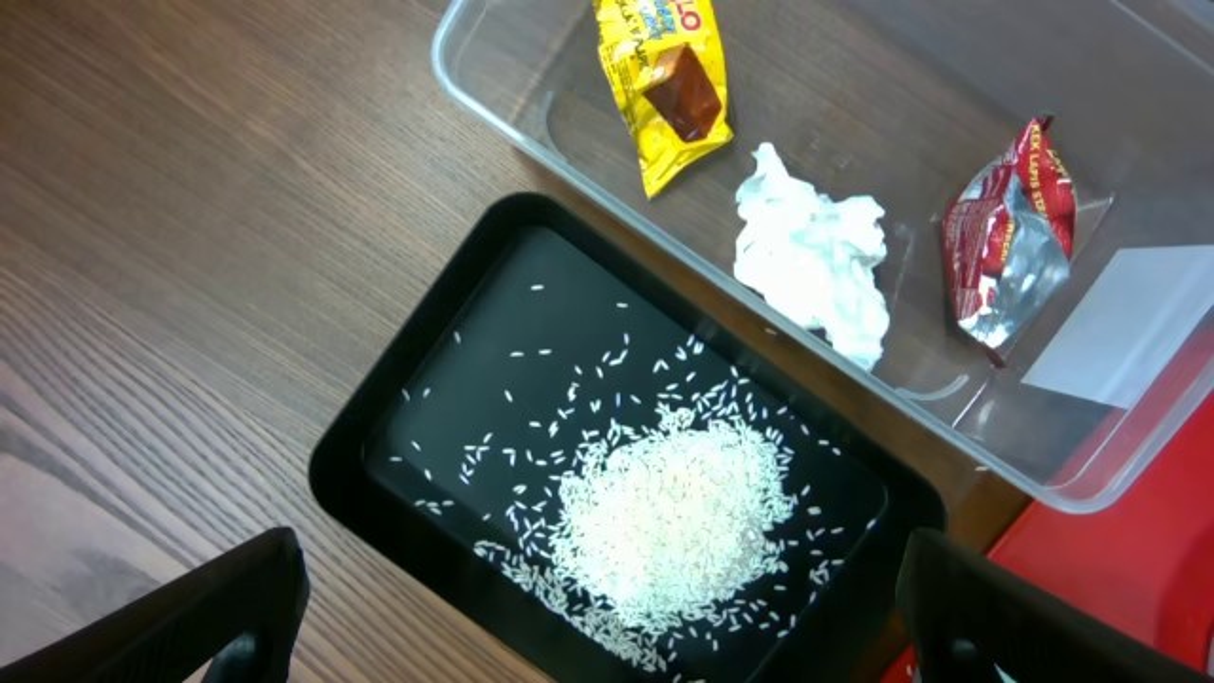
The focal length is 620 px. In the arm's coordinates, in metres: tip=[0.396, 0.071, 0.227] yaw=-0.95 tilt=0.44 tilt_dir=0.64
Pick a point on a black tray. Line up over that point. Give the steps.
Black tray: at (423, 410)
Going straight down, the gripper lands at: (610, 398)
Gap right in the picture ≈ -0.101 m
Gap up in the picture ≈ -0.008 m
Picture right, in the arm's axes = (cos(yaw), sin(yaw)) = (cos(-0.95), sin(-0.95)) = (0.582, -0.813)
Picture up, in the arm's axes = (-sin(yaw), cos(yaw)) = (0.813, 0.582)
Move = gap right × picture right + gap up × picture up = -0.101 × (0.582, -0.813) + (-0.008) × (0.813, 0.582) = (-0.065, 0.077) m
New position = tip + move = (0.396, 0.071) + (-0.065, 0.077) = (0.331, 0.148) m
Distance to move = √((-0.065)² + 0.077²) = 0.101 m
Lined up to begin with (within 0.02 m)? 0.101 ≥ 0.02, so no
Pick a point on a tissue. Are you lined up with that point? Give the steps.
Tissue: at (810, 239)
Going straight down, the gripper lands at: (610, 398)
Gap right in the picture ≈ 0.096 m
Gap up in the picture ≈ 0.081 m
Picture right, in the arm's axes = (cos(yaw), sin(yaw)) = (cos(-0.95), sin(-0.95)) = (0.582, -0.813)
Picture up, in the arm's axes = (-sin(yaw), cos(yaw)) = (0.813, 0.582)
Move = gap right × picture right + gap up × picture up = 0.096 × (0.582, -0.813) + 0.081 × (0.813, 0.582) = (0.122, -0.031) m
New position = tip + move = (0.396, 0.071) + (0.122, -0.031) = (0.518, 0.040) m
Distance to move = √(0.122² + (-0.031)²) = 0.126 m
Lined up (within 0.02 m)? 0.126 ≥ 0.02, so no
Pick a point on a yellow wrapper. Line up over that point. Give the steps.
Yellow wrapper: at (647, 27)
Going straight down, the gripper lands at: (610, 398)
Gap right in the picture ≈ 0.015 m
Gap up in the picture ≈ 0.171 m
Picture right, in the arm's axes = (cos(yaw), sin(yaw)) = (cos(-0.95), sin(-0.95)) = (0.582, -0.813)
Picture up, in the arm's axes = (-sin(yaw), cos(yaw)) = (0.813, 0.582)
Move = gap right × picture right + gap up × picture up = 0.015 × (0.582, -0.813) + 0.171 × (0.813, 0.582) = (0.148, 0.087) m
New position = tip + move = (0.396, 0.071) + (0.148, 0.087) = (0.544, 0.158) m
Distance to move = √(0.148² + 0.087²) = 0.172 m
Lined up to begin with (within 0.02 m)? 0.172 ≥ 0.02, so no
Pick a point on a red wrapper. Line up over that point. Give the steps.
Red wrapper: at (1010, 219)
Going straight down, the gripper lands at: (610, 398)
Gap right in the picture ≈ 0.182 m
Gap up in the picture ≈ 0.089 m
Picture right, in the arm's axes = (cos(yaw), sin(yaw)) = (cos(-0.95), sin(-0.95)) = (0.582, -0.813)
Picture up, in the arm's axes = (-sin(yaw), cos(yaw)) = (0.813, 0.582)
Move = gap right × picture right + gap up × picture up = 0.182 × (0.582, -0.813) + 0.089 × (0.813, 0.582) = (0.178, -0.096) m
New position = tip + move = (0.396, 0.071) + (0.178, -0.096) = (0.574, -0.025) m
Distance to move = √(0.178² + (-0.096)²) = 0.202 m
Lined up to begin with (within 0.02 m)? 0.202 ≥ 0.02, so no
